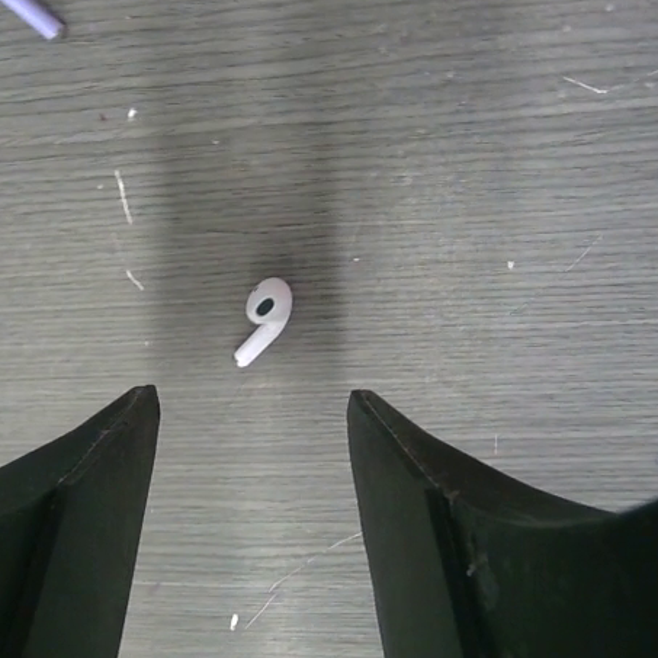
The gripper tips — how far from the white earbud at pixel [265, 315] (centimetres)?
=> around 3.4 centimetres
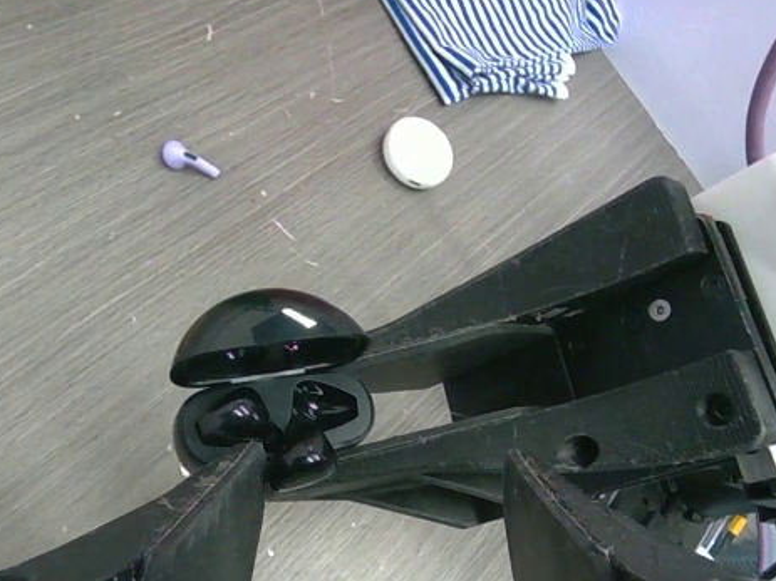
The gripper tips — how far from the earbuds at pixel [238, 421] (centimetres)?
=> around 3.3 centimetres
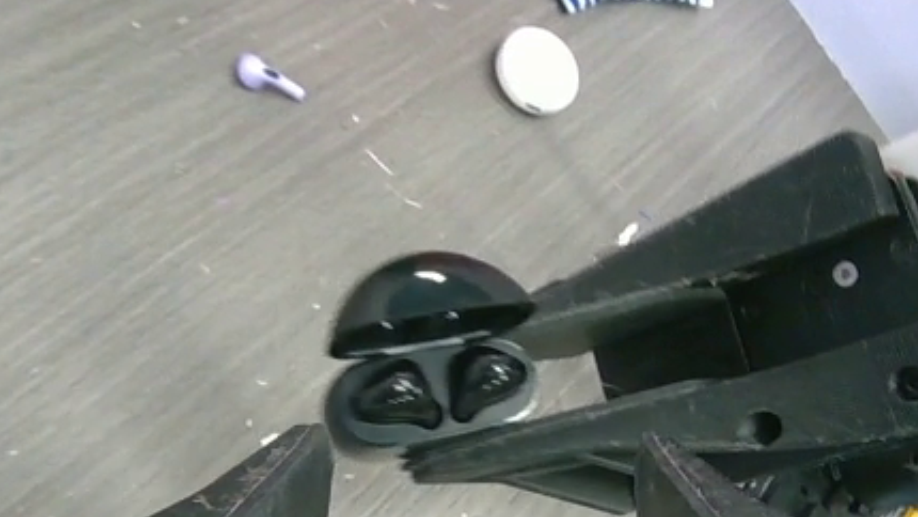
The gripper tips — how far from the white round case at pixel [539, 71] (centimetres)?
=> around 36.4 centimetres
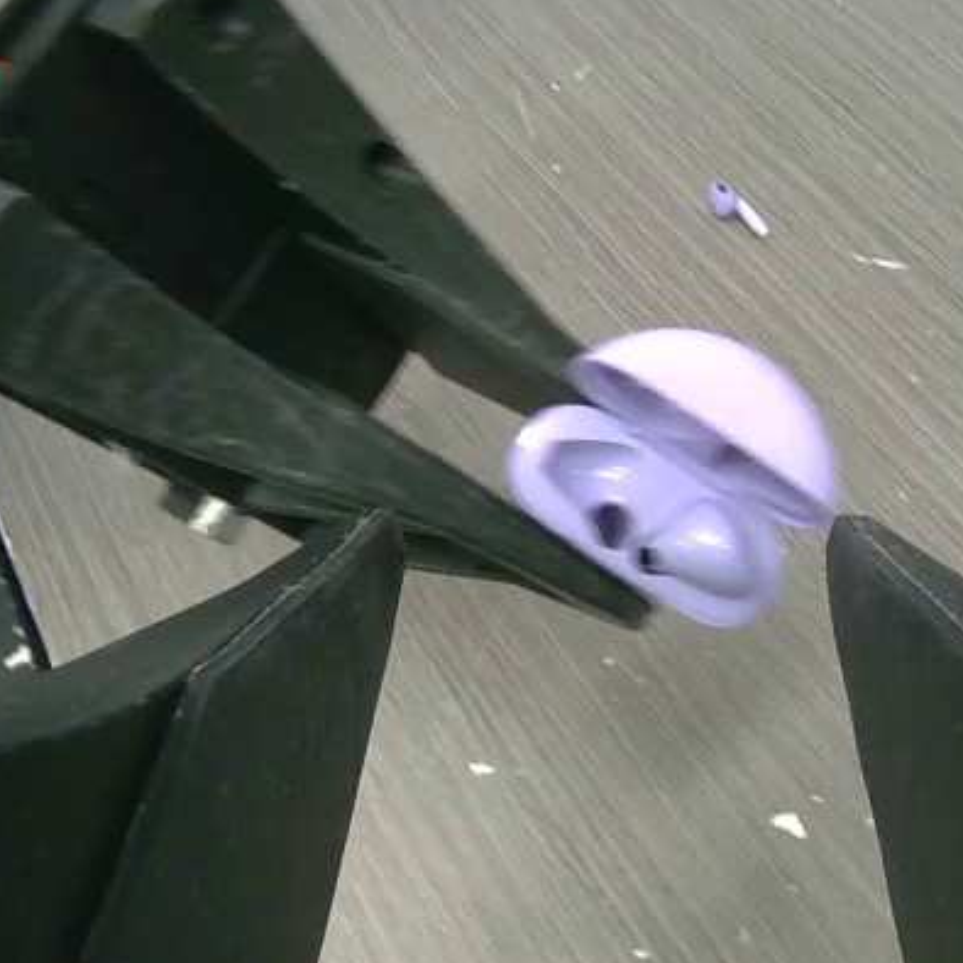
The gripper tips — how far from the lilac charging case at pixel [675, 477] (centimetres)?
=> around 1.5 centimetres
